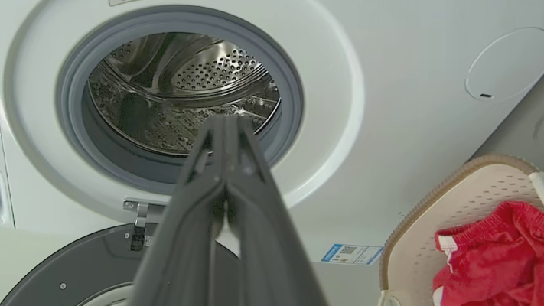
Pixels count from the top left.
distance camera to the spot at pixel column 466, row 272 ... 53.5 cm
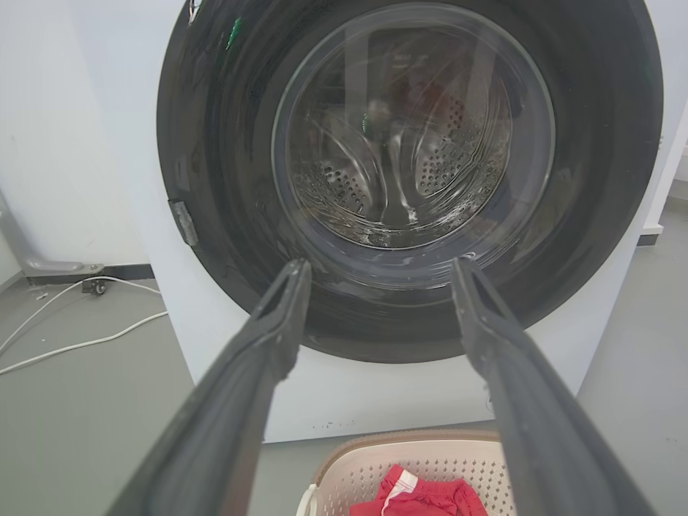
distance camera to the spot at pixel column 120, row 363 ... 86.0 cm
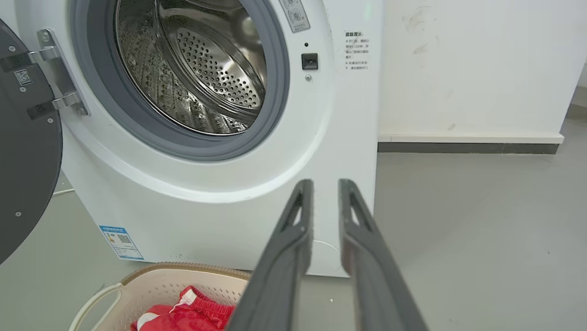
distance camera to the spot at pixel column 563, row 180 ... 84.9 cm
